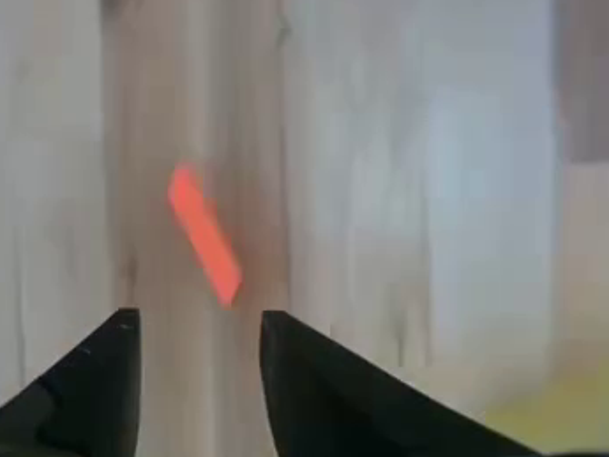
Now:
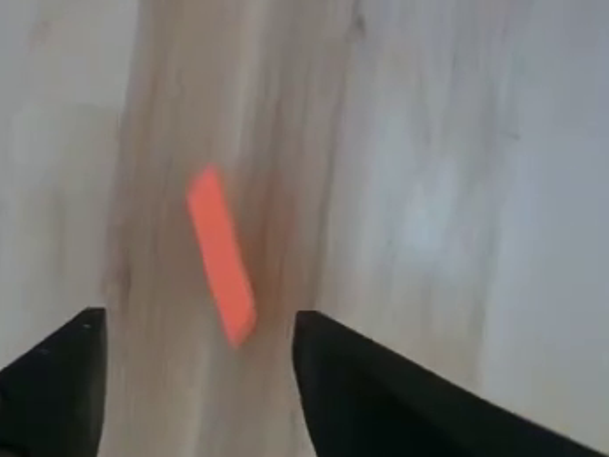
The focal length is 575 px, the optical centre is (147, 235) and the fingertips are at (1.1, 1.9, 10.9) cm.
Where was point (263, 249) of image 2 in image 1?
[239, 226]
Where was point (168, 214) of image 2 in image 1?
[156, 211]
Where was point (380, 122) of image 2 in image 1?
[317, 110]
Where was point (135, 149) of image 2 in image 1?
[118, 163]
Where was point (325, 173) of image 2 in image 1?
[279, 157]
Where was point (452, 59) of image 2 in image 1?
[362, 46]
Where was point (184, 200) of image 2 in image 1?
[166, 197]
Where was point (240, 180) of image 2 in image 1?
[210, 173]
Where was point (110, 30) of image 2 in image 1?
[80, 68]
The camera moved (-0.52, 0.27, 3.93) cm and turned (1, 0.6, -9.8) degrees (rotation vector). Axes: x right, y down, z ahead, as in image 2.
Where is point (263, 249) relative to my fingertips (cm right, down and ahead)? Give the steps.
Match in image 1: (239, 226)
Lens distortion: small
Without the rotation = (239, 226) rotated by (-1, -0.6, 9.8) degrees = (232, 251)
Shift in x = 232 - 263 = -31 px
Pixels from centre = 232 - 147 = 85 px
Depth = (focal length × move right - pixels from centre × move ahead) / shift = (575 × (-0.52) - 85 × 3.93) / (-31) = (-299 - 334.05) / (-31) = -633.05 / (-31) = 20.4 cm
Right of the camera = (x - centre x) × depth / focal length = (263 - 147) × 20.4 / 575 = 4.1 cm
Down from the camera = (y - centre y) × depth / focal length = (249 - 235) × 20.4 / 575 = 0.5 cm
Offset = (right, down, depth) - fingertips = (4.1, 0.5, 20.4) - (1.1, 1.9, 10.9) = (3.0, -1.4, 9.5) cm
Would closing now pinch that exact spot? no
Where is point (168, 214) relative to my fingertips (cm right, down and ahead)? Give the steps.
Match in image 1: (156, 211)
Lens distortion: small
Without the rotation = (156, 211) rotated by (-1, -0.6, 9.8) degrees = (153, 222)
Shift in x = 153 - 168 = -15 px
Pixels from centre = 153 - 147 = 6 px
Depth = (focal length × move right - pixels from centre × move ahead) / shift = (575 × (-0.52) - 6 × 3.93) / (-15) = (-299 - 23.58) / (-15) = -322.58 / (-15) = 21.5 cm
Right of the camera = (x - centre x) × depth / focal length = (168 - 147) × 21.5 / 575 = 0.8 cm
Down from the camera = (y - centre y) × depth / focal length = (214 - 235) × 21.5 / 575 = -0.8 cm
Offset = (right, down, depth) - fingertips = (0.8, -0.8, 21.5) - (1.1, 1.9, 10.9) = (-0.3, -2.7, 10.6) cm
Would closing now pinch that exact spot? no
